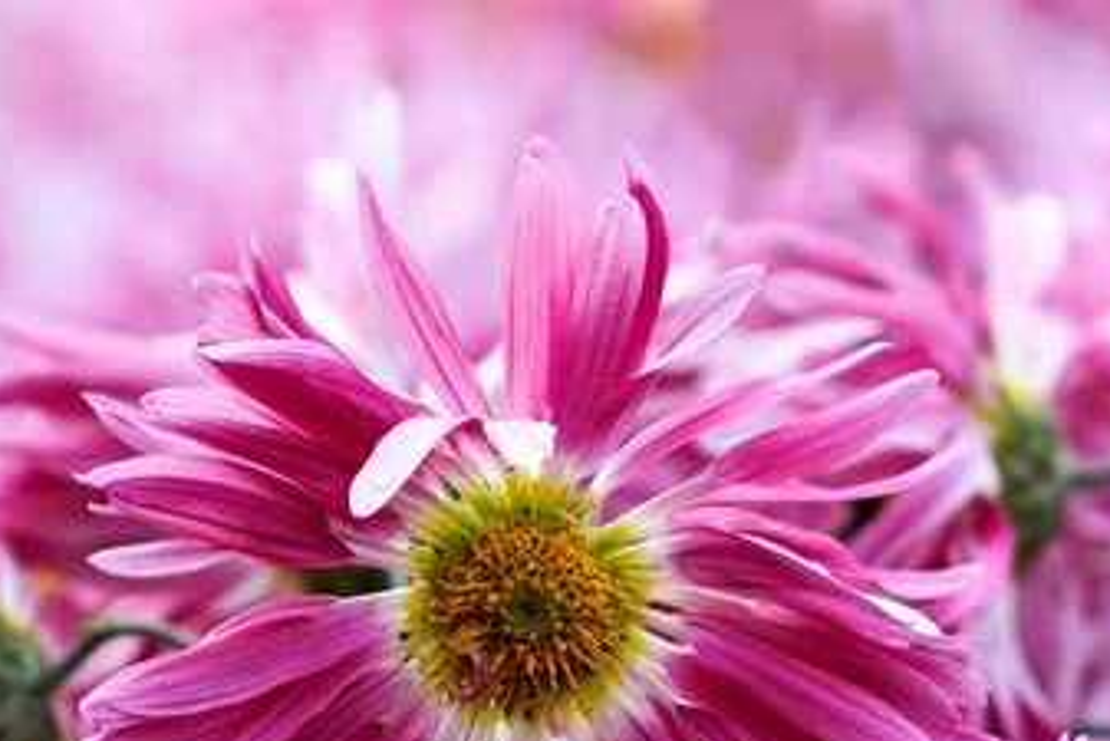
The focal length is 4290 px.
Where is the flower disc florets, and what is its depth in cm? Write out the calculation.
Position in the image: (525, 601)
Edges: (479, 489), (574, 716)
Size in the image = sqrt((574 - 479)**2 + (716 - 489)**2) = 246 px
Real size ~ 1.7 cm
Distance = focal length * real size / size in the image = 4290 * 1.7 / 246 = 29.6 cm
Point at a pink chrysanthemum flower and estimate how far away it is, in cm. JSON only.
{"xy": [522, 643], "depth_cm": 30.0}
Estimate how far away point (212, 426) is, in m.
0.277
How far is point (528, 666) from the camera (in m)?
0.300
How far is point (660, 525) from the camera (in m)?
0.293
